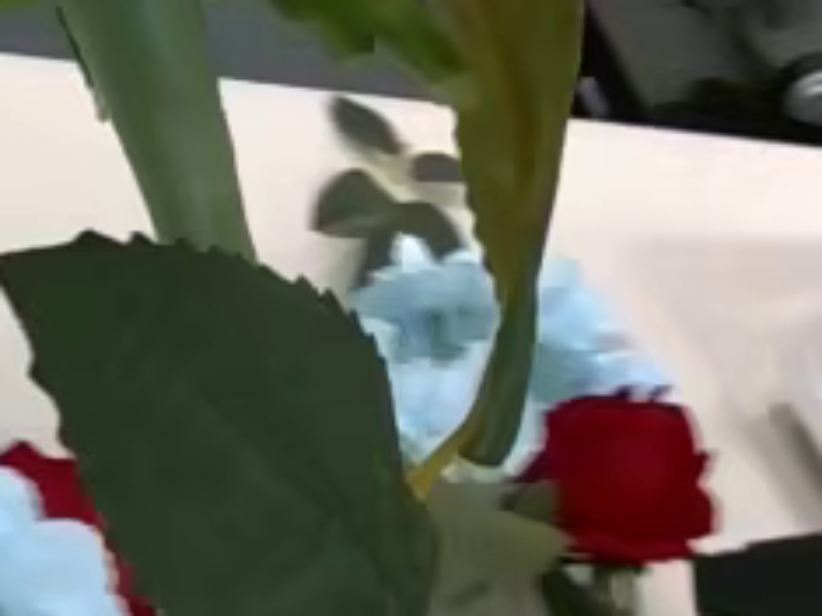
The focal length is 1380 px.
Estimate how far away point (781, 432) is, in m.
0.78
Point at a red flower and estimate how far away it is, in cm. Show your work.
Location: (617, 477)
Endpoints: (603, 399), (631, 565)
Size in pixels = √((631 − 603)² + (565 − 399)²) = 168 px
Real size ≈ 6.3 cm
Distance = focal length × real size ÷ size in pixels = 1380 × 6.3 ÷ 168 = 51.8 cm
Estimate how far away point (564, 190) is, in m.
0.82
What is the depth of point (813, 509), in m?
0.75
